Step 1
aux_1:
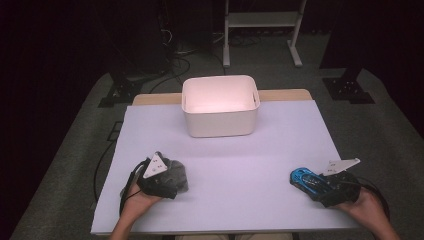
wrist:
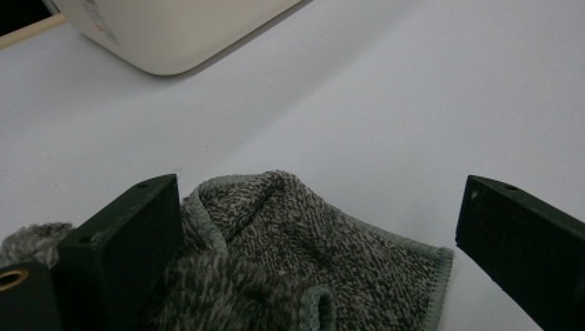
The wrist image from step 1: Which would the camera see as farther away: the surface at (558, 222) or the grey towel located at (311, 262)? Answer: the grey towel located at (311, 262)
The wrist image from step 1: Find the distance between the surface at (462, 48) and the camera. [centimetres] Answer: about 22.1cm
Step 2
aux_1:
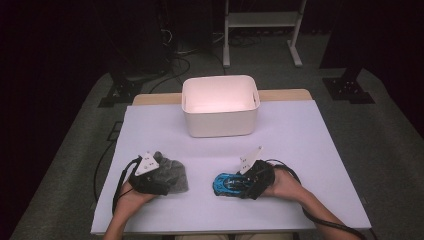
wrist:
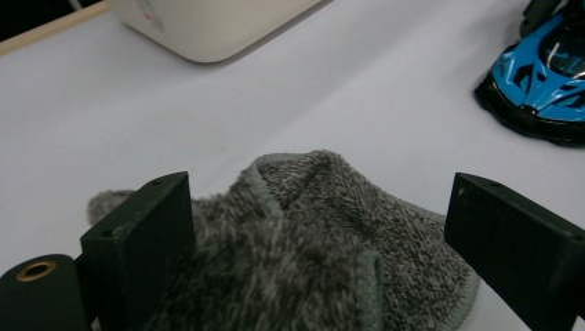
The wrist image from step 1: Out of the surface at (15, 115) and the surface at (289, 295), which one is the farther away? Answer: the surface at (15, 115)
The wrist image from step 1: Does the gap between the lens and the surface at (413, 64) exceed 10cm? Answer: yep
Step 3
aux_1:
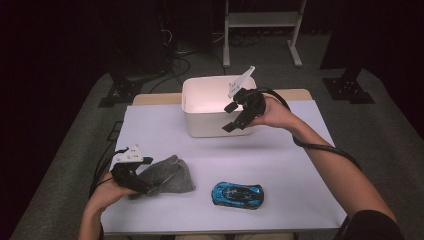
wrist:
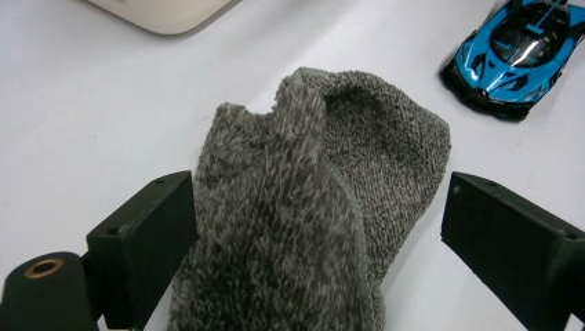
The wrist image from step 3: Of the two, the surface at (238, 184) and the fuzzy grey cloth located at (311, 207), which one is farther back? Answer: the surface at (238, 184)
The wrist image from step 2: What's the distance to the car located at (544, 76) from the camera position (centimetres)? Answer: about 17.6cm
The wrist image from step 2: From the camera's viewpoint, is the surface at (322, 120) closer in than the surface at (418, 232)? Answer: nope
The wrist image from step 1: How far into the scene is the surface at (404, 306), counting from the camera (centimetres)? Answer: about 10.8cm
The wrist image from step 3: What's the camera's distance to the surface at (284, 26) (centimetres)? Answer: about 25.8cm
